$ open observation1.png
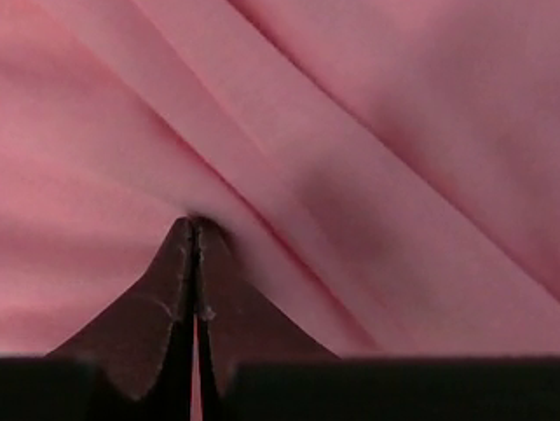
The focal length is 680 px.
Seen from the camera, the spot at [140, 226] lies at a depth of 6.2 inches.
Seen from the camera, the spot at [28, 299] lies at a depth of 6.4 inches.
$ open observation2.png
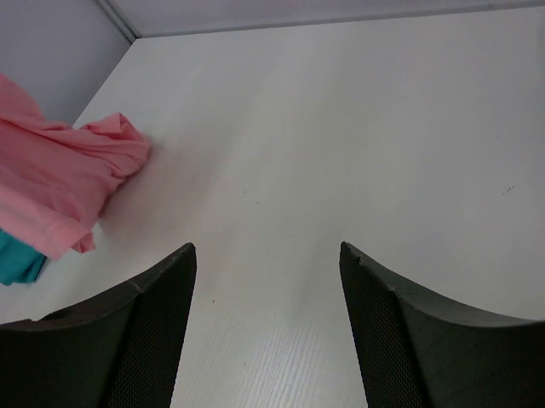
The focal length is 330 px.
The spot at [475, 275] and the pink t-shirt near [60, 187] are 19.7 inches apart.
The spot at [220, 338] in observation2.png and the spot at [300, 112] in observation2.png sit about 13.0 inches from each other.
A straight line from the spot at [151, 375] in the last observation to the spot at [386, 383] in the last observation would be 2.6 inches long.
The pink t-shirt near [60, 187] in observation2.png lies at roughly 17.3 inches from the camera.
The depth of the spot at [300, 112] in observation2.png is 19.5 inches.
